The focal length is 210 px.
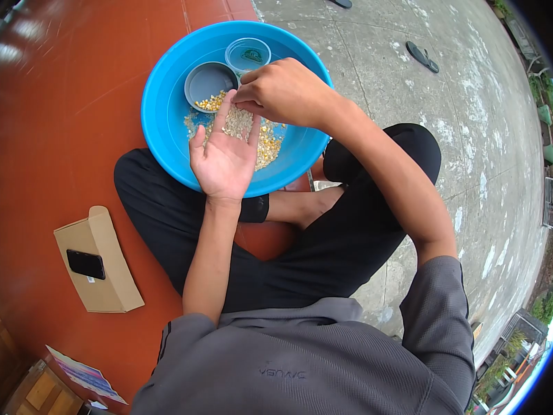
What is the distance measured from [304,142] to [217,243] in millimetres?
270

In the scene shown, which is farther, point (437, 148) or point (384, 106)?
point (384, 106)

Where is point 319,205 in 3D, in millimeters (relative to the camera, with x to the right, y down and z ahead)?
(102, -5, 495)

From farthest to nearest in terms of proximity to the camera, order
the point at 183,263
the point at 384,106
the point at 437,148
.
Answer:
the point at 384,106, the point at 183,263, the point at 437,148

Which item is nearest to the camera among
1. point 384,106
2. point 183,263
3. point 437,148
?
point 437,148

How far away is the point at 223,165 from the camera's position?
1.071 ft

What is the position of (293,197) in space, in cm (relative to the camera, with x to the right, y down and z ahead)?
(4.0, -2.2, 48.8)

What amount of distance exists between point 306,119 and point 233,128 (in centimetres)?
12.6

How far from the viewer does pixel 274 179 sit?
1.291 feet

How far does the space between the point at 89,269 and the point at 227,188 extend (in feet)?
1.662

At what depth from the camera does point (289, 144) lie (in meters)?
0.480

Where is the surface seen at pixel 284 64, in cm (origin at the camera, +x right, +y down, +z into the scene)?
(1.4, -17.3, 21.6)

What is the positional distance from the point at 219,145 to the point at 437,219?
0.350 meters

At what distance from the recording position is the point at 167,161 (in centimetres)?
35.7

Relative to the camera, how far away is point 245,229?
1.792ft

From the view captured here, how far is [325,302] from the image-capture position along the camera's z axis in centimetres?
39.6

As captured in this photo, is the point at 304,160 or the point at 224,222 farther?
the point at 304,160

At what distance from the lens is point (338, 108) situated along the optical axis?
0.234m

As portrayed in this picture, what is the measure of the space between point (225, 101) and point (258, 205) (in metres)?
0.232

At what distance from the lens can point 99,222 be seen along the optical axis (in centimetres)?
41.7

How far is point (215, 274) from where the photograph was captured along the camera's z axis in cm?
35.4

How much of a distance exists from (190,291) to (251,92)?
34.6cm
